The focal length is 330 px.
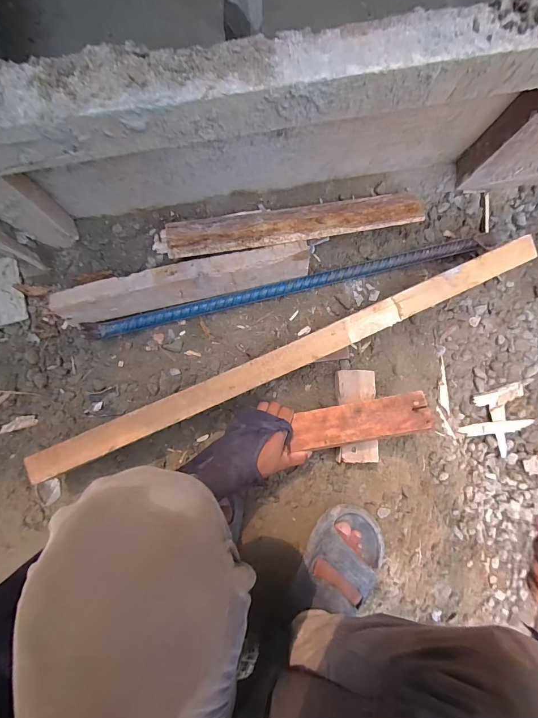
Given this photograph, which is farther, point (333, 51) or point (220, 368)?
point (220, 368)

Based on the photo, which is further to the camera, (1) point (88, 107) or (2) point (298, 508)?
(2) point (298, 508)

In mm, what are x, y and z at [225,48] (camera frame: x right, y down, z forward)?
(-40, -283, 314)

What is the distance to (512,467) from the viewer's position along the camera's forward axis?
763 millimetres

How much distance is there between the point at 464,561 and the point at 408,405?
44.9 cm

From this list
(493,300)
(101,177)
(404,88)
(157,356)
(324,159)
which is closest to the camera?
(404,88)

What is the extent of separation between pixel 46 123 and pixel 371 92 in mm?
311

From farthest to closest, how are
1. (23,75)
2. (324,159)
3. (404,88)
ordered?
(324,159) > (404,88) > (23,75)

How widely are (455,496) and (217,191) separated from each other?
28.94 inches

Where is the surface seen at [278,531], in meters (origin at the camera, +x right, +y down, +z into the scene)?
(0.016, 0.287, 0.546)

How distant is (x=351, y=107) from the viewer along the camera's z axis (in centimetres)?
35.9

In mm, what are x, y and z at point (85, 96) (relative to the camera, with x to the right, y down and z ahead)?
(-163, -233, 307)

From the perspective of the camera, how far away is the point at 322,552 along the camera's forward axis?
0.502 meters

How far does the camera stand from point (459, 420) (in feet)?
2.181

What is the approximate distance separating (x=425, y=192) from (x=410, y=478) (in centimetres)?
52.1

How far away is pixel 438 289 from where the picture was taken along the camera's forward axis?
0.530 m

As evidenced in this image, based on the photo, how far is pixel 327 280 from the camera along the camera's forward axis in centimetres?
57.7

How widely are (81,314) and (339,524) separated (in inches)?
21.34

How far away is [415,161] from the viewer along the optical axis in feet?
1.817

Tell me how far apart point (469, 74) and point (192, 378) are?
1.691 ft

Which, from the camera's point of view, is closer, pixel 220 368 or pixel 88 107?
pixel 88 107

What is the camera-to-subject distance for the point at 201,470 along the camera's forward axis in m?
0.443

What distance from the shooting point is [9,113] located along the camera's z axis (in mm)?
306
